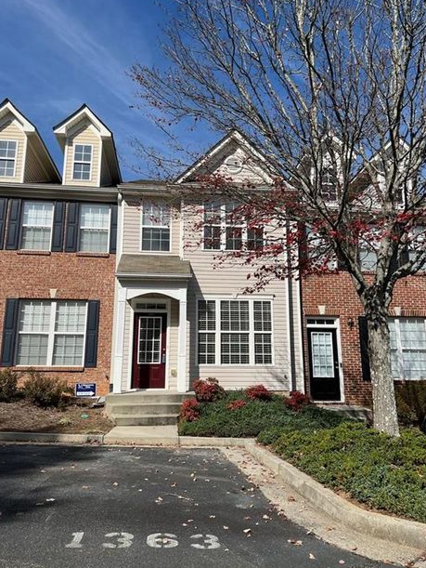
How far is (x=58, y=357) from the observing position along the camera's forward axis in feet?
41.2

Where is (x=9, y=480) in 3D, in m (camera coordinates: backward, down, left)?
(-5.75, 2.62, 2.72)

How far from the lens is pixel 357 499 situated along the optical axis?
471 cm

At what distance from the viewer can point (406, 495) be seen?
14.6 ft

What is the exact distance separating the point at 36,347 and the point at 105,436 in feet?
15.7

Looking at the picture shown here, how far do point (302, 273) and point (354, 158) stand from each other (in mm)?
2393

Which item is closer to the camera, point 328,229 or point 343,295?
point 328,229

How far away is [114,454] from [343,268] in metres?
5.44

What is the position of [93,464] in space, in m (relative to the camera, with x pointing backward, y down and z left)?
(-6.84, 2.87, 1.91)

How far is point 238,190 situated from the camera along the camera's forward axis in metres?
8.41

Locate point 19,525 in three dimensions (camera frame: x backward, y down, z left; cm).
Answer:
(-415, 233, 187)

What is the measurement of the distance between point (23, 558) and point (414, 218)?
6909mm

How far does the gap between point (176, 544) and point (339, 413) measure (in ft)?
28.8

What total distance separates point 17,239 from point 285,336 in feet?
28.0

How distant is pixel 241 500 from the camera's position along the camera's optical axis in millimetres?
5331

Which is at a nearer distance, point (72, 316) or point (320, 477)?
point (320, 477)

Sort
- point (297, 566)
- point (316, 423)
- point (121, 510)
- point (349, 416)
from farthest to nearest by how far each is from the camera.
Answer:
point (349, 416)
point (316, 423)
point (121, 510)
point (297, 566)

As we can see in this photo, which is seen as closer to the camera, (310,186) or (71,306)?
(310,186)

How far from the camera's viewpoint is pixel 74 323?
12793mm

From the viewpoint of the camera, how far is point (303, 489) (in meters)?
5.47

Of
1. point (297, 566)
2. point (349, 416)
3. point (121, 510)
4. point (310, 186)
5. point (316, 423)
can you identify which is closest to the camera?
point (297, 566)

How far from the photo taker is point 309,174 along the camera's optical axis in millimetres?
8120

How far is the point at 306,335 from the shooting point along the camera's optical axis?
1291cm
